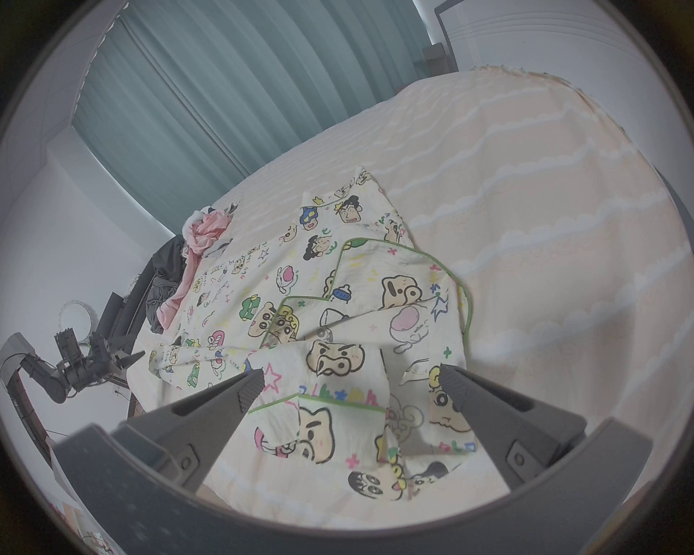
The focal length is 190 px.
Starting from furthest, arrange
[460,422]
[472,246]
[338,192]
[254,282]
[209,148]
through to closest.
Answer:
1. [209,148]
2. [338,192]
3. [254,282]
4. [472,246]
5. [460,422]

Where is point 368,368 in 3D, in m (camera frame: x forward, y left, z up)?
(0.120, -0.015, -0.062)

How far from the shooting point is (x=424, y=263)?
0.151 meters

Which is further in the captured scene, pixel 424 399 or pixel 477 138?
pixel 477 138

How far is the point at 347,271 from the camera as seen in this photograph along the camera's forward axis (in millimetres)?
184

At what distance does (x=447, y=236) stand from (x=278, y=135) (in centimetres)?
155.1

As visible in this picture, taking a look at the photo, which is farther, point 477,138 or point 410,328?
point 477,138

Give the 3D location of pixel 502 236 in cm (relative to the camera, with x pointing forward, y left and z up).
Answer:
(13.0, -13.3, 3.6)

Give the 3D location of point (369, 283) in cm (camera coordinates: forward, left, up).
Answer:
(18.1, -2.2, -0.5)

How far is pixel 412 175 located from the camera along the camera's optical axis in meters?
0.257

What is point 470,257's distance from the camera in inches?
6.02

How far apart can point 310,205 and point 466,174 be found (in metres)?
0.257

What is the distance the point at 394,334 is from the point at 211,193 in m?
2.148

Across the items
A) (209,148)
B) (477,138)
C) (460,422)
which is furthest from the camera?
(209,148)

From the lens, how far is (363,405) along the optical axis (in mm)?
99

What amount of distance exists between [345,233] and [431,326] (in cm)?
14.8

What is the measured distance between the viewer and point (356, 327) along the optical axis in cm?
18.2

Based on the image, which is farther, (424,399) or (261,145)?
(261,145)

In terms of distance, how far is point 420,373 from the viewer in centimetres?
13.1

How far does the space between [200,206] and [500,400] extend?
7.882ft

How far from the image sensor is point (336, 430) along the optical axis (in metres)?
0.090

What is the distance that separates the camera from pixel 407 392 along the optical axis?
0.418ft

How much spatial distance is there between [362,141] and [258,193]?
0.460 metres
